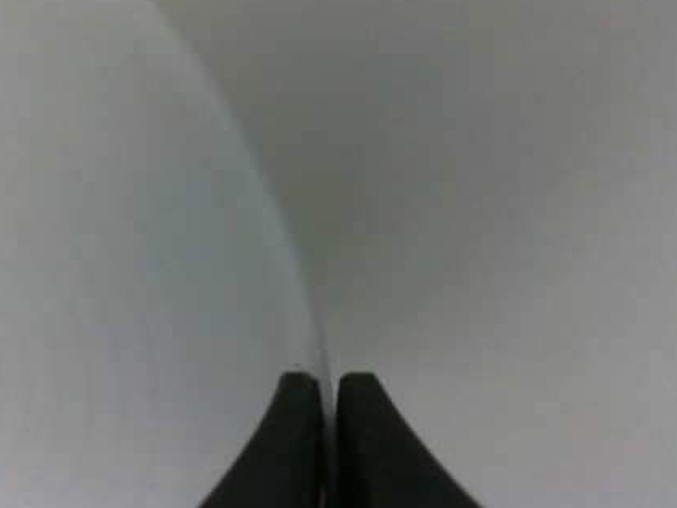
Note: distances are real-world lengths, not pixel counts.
The point at (33, 389) lies at a distance from the point at (249, 4) of about 106 mm.
The camera is separated from the point at (619, 410) by 184 mm.
Depth-wise, the point at (249, 4) exceeds the point at (118, 273) by 46 mm.
In camera coordinates, the point at (231, 294) has a depth of 137 mm.
From the camera's viewpoint, the farther of the point at (33, 389) and the point at (526, 8) is the point at (526, 8).
A string stretched from the point at (526, 8) to the point at (550, 394) would measure 93 mm.
The distance from the camera to the point at (550, 394) comes out to 186 mm.
